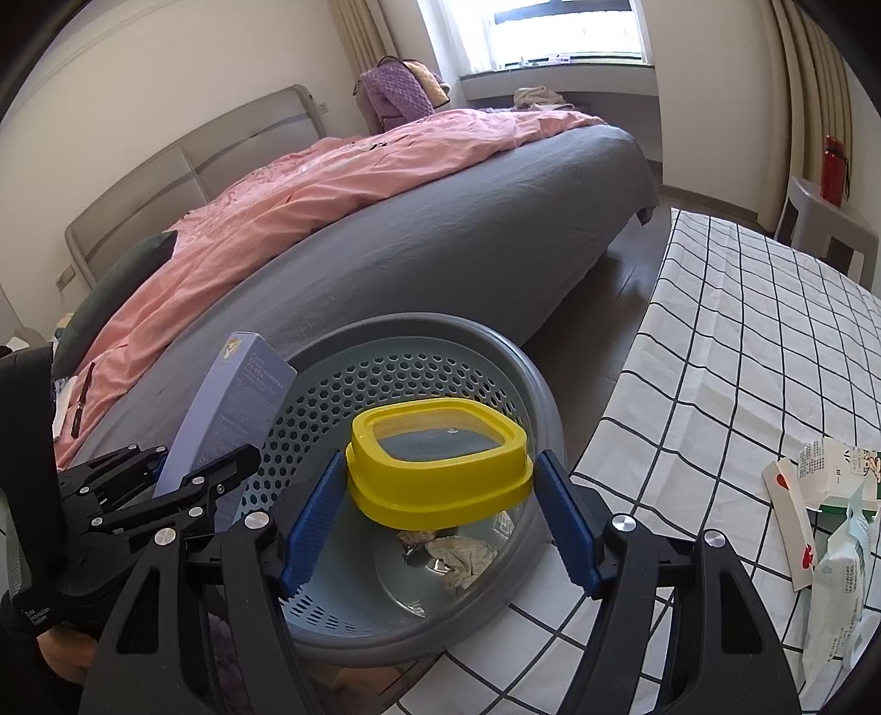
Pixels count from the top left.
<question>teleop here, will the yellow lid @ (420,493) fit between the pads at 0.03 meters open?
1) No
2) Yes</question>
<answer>1)</answer>
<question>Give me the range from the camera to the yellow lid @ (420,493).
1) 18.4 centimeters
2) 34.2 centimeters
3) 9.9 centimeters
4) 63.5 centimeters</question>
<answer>3)</answer>
